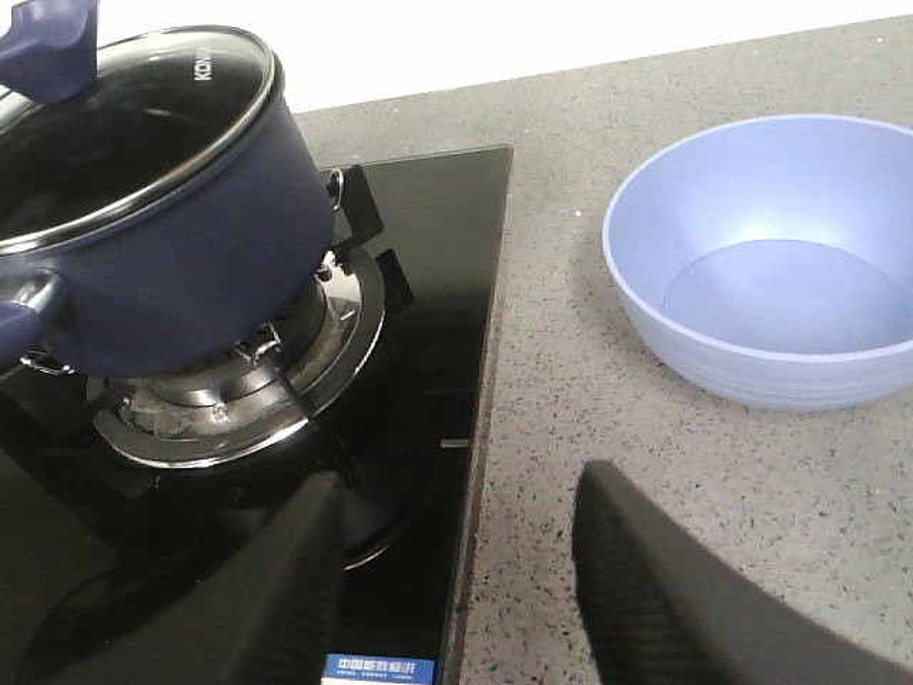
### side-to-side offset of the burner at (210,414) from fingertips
Close to 12.9 cm to the left.

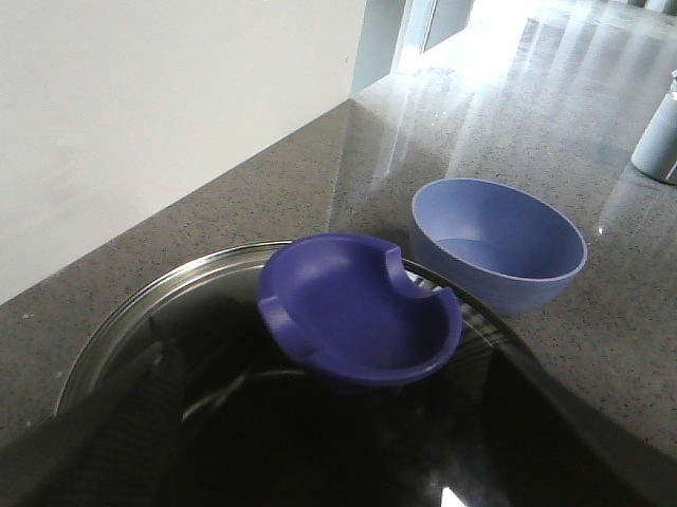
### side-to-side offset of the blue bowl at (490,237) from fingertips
Close to 15.4 cm to the right.

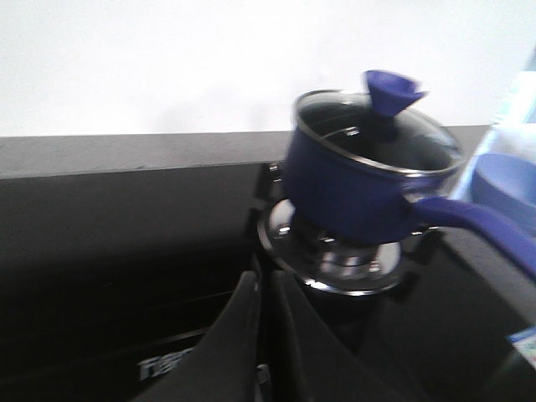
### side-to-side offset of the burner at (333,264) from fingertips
Close to 7.1 cm to the right.

